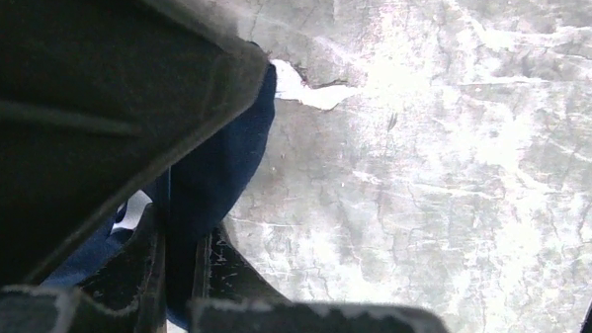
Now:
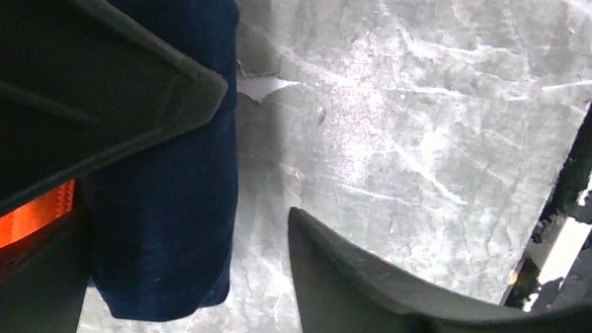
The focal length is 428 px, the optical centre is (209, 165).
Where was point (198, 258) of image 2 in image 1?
moved
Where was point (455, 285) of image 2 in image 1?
[546, 274]
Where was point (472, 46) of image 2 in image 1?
[552, 29]
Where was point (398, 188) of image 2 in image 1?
[479, 182]
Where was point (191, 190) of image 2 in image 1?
moved
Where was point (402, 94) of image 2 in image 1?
[478, 87]
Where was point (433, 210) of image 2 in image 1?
[518, 202]
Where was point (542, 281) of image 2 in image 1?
out of view
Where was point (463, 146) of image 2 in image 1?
[546, 133]
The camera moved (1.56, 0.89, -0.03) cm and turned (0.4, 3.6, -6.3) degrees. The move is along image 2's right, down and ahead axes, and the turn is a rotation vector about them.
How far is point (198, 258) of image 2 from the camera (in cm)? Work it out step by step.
Same point in image 1: it moved, so can't triangulate
Estimated depth ≈ 13.3 cm
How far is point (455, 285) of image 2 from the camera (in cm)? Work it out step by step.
Same point in image 1: (546, 274)
Lens distortion: small
Corrected for the turn = (546, 274) rotated by (-0.4, -3.6, 6.3) degrees = (492, 306)
Disparity in x = 492 - 455 = 37 px
Pixels from centre = 492 - 209 = 283 px
Depth = (focal length · move right - pixels from centre · move ahead) / disparity = (428 · 1.56 - 283 · (-0.03)) / 37 = (667.68 - (-8.49)) / 37 = 676.17 / 37 = 18.3 cm
